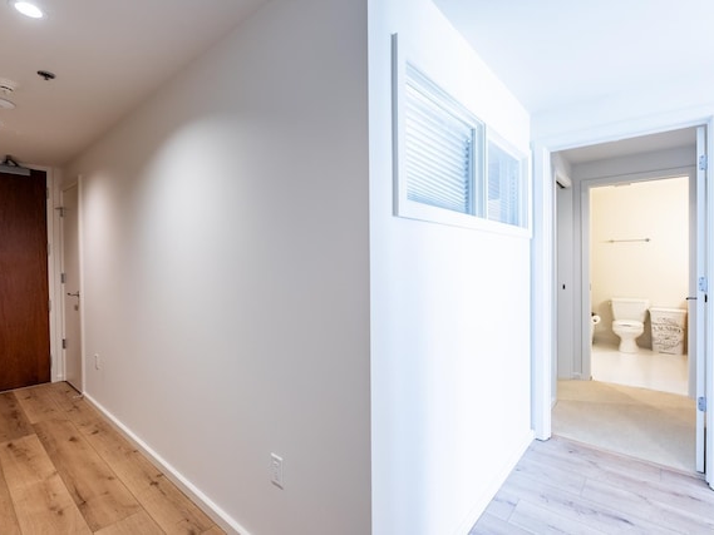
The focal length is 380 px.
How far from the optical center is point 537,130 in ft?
8.60

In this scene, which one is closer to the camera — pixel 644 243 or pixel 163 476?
pixel 163 476

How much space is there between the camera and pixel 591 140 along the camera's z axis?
2.43 m

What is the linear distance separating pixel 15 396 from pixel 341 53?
443 cm

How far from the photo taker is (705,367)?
2.13 metres

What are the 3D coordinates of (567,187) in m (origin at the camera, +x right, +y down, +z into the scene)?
(2.28, -0.87, 4.07)

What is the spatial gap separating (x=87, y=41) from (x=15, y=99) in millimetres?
1027

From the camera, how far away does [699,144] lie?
216 cm

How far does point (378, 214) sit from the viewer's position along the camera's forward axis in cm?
121

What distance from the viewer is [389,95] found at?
127cm

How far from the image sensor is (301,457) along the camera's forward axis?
1.43 metres

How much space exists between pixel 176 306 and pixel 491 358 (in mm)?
1772

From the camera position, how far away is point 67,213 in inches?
153

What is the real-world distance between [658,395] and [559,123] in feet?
9.13

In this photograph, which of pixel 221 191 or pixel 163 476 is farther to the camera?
pixel 163 476

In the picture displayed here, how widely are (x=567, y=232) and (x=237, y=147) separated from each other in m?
3.73

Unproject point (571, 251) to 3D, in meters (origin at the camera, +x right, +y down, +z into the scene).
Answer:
(2.34, -0.18, 4.11)

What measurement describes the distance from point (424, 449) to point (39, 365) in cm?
436

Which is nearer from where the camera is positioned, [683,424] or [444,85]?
[444,85]

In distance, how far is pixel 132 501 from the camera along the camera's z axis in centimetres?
200

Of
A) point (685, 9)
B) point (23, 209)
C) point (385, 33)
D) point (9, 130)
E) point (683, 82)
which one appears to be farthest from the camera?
point (23, 209)

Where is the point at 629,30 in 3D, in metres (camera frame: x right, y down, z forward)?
(1.24, -1.08, 1.71)

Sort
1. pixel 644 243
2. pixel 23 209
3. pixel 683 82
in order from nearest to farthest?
pixel 683 82 → pixel 23 209 → pixel 644 243
